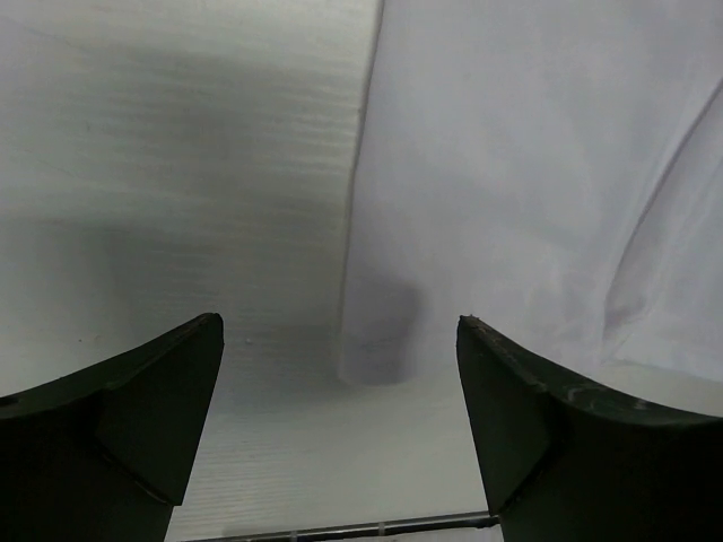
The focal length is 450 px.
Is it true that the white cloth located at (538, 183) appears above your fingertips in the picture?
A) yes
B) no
A)

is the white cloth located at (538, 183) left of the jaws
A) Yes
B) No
B)

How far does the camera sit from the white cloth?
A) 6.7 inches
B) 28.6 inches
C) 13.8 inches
A)

